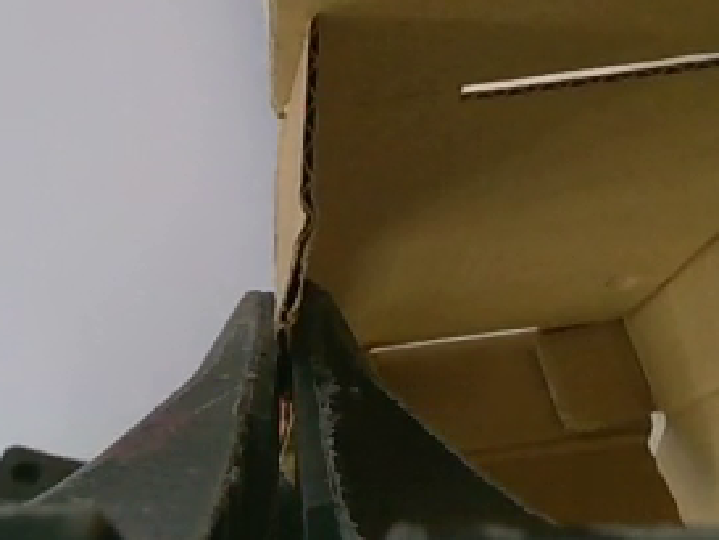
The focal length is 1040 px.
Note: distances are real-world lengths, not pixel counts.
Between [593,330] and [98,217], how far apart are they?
576 mm

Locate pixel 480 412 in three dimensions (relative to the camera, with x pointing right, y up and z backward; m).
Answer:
(0.025, -0.029, -0.220)

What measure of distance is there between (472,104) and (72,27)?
2.282 ft

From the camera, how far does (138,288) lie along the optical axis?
75.2 cm

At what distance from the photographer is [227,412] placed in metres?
0.098

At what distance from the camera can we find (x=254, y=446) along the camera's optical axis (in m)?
0.092

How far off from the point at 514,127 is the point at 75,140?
66.7cm

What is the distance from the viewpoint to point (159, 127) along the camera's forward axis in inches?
30.05

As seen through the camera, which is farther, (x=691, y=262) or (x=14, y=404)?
(x=14, y=404)

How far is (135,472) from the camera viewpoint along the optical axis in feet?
0.276

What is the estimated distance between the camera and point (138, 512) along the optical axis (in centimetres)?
7.5

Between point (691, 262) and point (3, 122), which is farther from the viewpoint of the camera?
point (3, 122)

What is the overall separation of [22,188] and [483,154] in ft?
2.173

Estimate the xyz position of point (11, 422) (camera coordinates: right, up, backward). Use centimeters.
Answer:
(-24.6, -10.7, -73.3)

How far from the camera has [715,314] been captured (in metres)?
0.197

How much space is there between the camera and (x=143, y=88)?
0.764m

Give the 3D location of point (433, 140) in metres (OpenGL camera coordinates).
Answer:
(0.009, 0.017, -0.132)

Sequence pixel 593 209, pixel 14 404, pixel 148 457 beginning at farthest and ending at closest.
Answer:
pixel 14 404 → pixel 593 209 → pixel 148 457

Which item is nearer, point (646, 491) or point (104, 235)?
point (646, 491)

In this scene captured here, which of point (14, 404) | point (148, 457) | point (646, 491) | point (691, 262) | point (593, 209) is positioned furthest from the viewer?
point (14, 404)

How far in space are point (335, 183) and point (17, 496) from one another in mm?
165

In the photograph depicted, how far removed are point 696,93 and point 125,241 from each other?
65.9 centimetres

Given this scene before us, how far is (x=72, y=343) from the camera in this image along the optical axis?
0.743 meters
